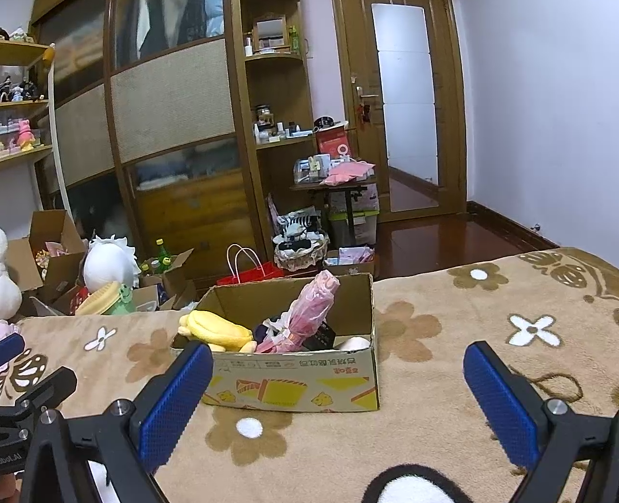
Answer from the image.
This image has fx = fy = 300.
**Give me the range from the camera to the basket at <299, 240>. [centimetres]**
141.8 centimetres.

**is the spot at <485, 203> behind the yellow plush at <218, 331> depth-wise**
Yes.

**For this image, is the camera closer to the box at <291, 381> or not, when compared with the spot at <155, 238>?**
Yes.

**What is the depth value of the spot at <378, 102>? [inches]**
Around 70.5 inches.

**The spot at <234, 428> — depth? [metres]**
Maybe 0.318 metres.

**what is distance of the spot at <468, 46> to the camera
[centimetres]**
I'd say 157.2 centimetres.

